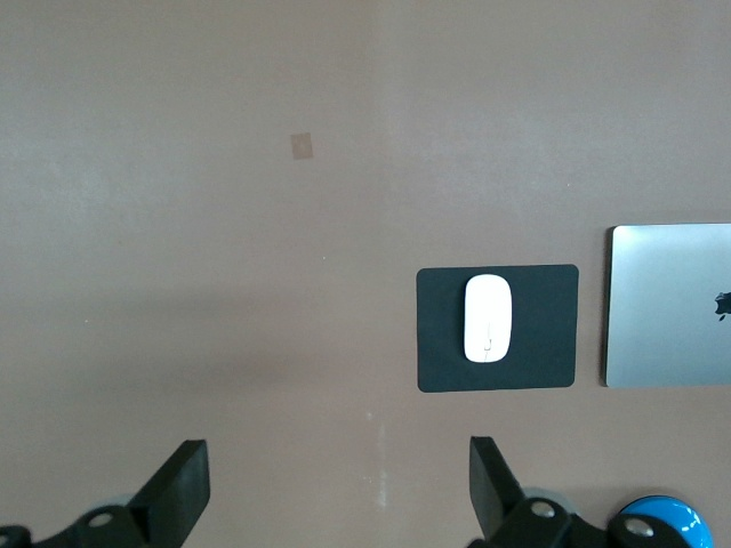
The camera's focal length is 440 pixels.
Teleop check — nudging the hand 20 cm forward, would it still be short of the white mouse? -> Yes.
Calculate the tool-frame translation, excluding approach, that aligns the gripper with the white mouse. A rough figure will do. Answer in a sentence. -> Lining up the fingers on the white mouse means moving them 16 cm to the right and 0 cm up.
